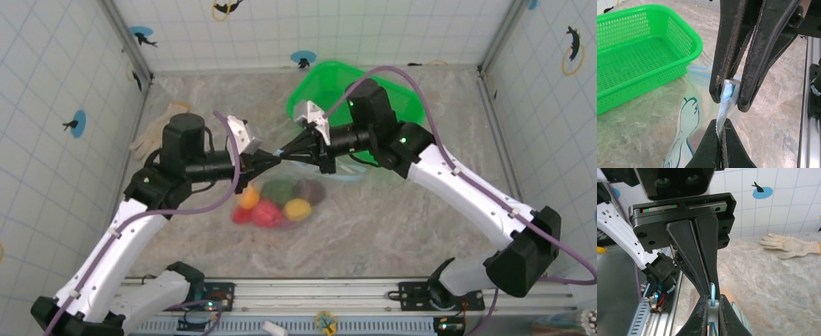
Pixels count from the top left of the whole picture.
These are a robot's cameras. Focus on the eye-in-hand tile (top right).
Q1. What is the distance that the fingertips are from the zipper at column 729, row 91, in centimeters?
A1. The zipper at column 729, row 91 is located 2.6 centimeters from the end effector's fingertips.

